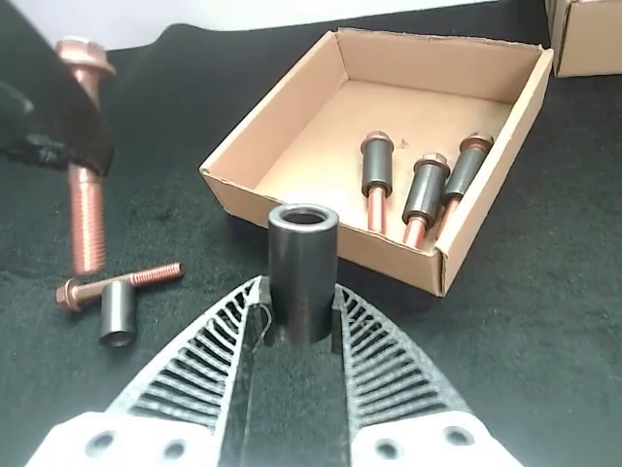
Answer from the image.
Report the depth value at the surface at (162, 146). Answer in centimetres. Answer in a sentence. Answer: From the look of it, the surface at (162, 146) is 36.7 centimeters from the camera.
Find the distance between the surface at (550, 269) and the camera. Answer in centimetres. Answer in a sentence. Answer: The surface at (550, 269) lies at roughly 21.8 centimeters from the camera.
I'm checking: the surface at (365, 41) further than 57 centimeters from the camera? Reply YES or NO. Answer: NO
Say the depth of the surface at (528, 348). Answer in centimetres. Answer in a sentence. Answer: The picture puts the surface at (528, 348) at a depth of 19.8 centimeters.
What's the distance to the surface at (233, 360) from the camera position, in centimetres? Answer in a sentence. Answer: The distance from the camera to the surface at (233, 360) is 9.7 centimeters.
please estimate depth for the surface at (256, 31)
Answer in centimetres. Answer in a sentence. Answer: Relative to the camera, the surface at (256, 31) sits at a depth of 44.7 centimeters.
